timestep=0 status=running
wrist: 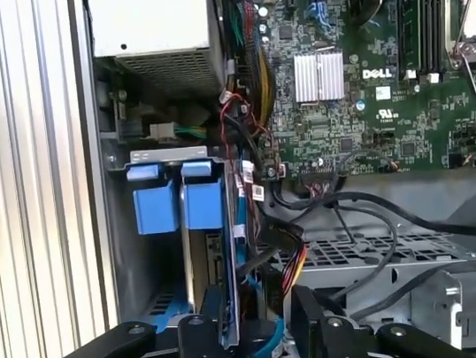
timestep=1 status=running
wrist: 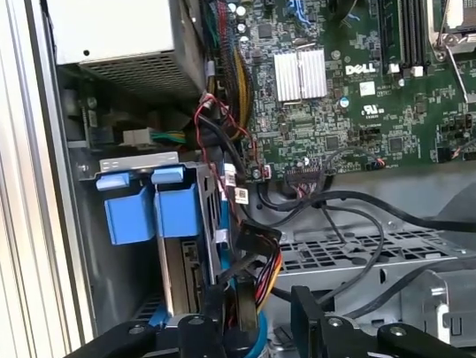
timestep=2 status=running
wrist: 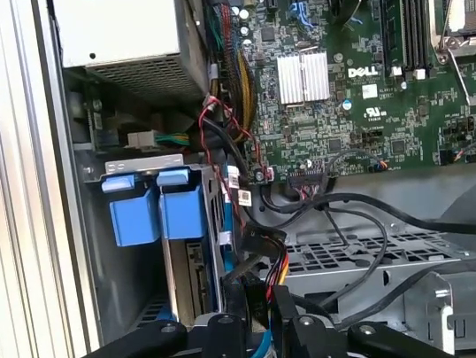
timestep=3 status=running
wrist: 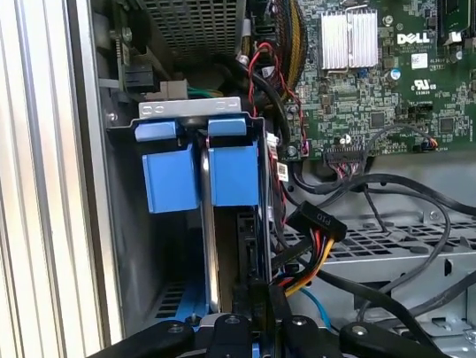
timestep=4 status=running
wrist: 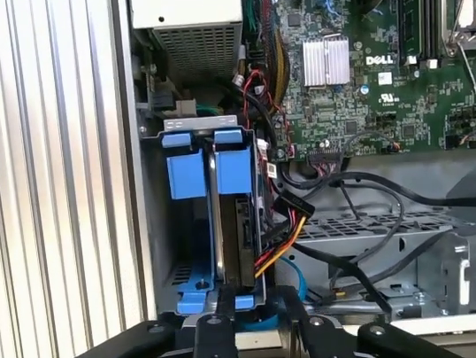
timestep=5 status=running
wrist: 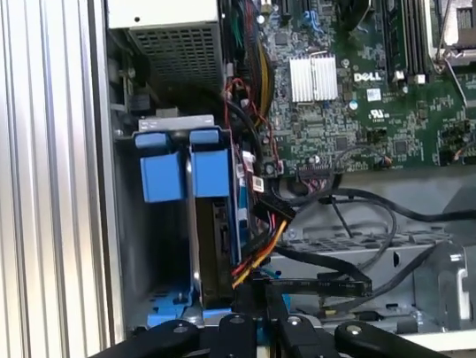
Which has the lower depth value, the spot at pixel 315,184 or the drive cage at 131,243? the drive cage at 131,243
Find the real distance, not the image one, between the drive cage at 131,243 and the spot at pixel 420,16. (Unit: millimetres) 335 millimetres
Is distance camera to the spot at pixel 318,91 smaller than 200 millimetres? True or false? false
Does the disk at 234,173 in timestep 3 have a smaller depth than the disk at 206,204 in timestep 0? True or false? true
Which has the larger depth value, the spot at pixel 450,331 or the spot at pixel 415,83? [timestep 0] the spot at pixel 415,83
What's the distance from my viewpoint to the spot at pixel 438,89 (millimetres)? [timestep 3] 290 millimetres
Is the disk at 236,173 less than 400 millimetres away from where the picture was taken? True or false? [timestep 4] true
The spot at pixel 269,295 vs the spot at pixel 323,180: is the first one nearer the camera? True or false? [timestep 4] true
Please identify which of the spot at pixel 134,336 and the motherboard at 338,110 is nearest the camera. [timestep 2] the spot at pixel 134,336
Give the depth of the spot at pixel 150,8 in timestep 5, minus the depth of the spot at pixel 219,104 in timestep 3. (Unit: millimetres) 47 millimetres
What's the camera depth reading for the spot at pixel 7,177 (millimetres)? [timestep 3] 307 millimetres
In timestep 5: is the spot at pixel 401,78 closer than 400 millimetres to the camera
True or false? true
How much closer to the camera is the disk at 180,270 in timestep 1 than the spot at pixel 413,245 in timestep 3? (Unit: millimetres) 37 millimetres
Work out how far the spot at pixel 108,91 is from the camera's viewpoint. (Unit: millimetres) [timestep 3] 154 millimetres
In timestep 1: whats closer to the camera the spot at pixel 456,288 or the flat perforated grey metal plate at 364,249 the spot at pixel 456,288
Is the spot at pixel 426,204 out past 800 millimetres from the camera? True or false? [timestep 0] false
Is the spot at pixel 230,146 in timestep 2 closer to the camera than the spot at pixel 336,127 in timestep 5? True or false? true
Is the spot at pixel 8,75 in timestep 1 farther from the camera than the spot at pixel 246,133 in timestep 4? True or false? true
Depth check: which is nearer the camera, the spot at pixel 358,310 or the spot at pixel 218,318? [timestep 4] the spot at pixel 218,318
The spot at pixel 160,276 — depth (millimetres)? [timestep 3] 238 millimetres
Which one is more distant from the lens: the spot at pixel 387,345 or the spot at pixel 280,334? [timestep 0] the spot at pixel 280,334
